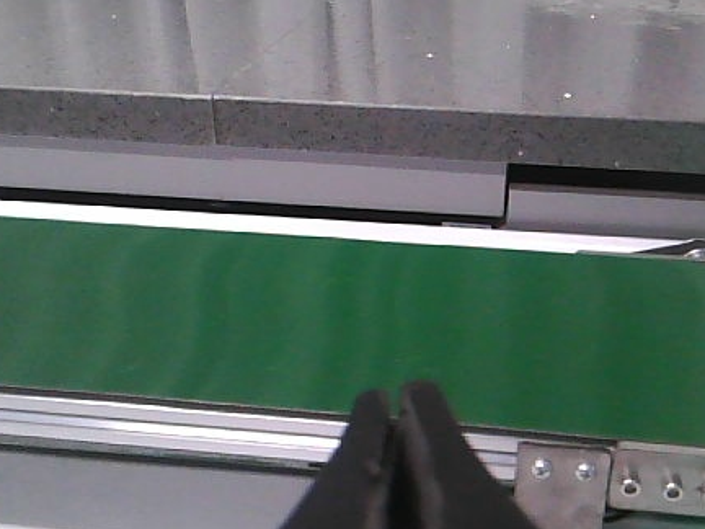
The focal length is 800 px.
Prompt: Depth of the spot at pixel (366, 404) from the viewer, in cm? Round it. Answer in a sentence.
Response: The spot at pixel (366, 404) lies at roughly 11 centimeters from the camera.

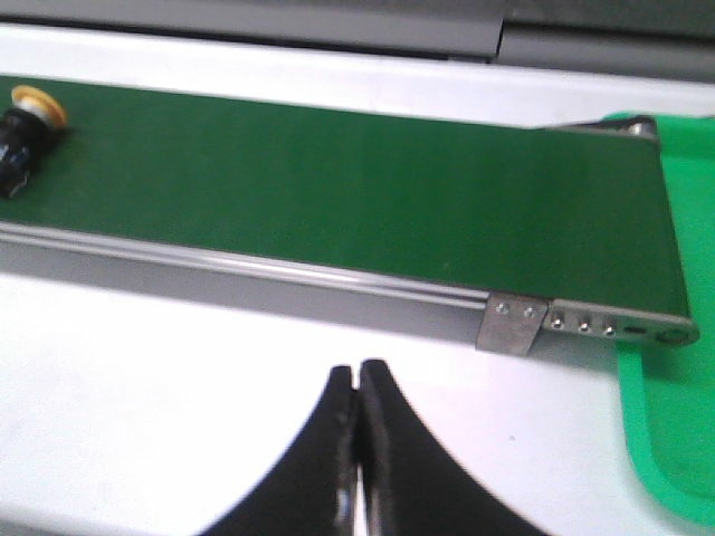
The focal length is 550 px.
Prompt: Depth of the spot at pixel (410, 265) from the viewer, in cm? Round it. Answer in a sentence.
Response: The spot at pixel (410, 265) lies at roughly 33 centimeters from the camera.

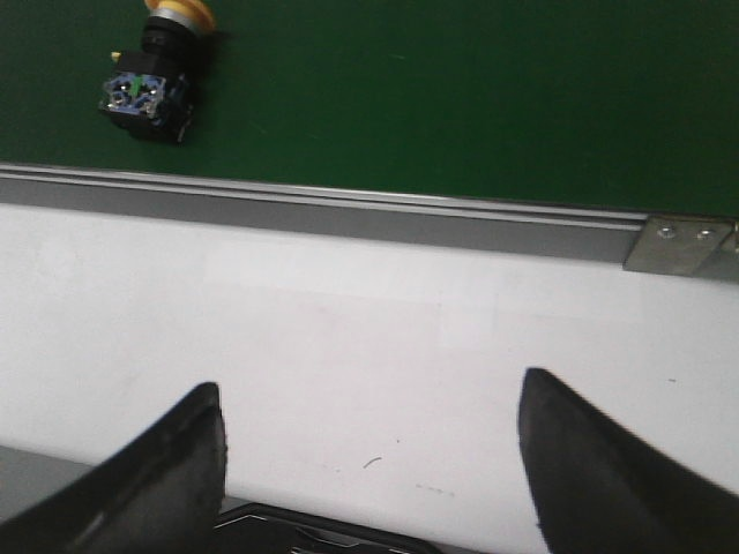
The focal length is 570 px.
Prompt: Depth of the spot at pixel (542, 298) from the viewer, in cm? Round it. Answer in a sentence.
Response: The spot at pixel (542, 298) lies at roughly 32 centimeters from the camera.

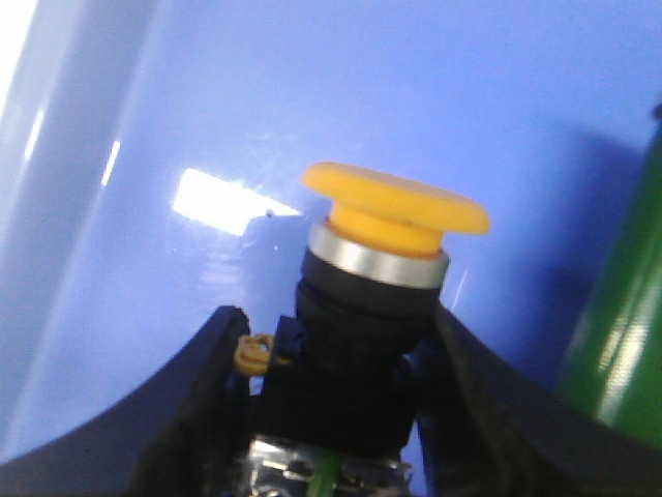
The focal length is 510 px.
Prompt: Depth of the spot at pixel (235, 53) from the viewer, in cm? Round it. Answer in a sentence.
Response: The spot at pixel (235, 53) lies at roughly 19 centimeters from the camera.

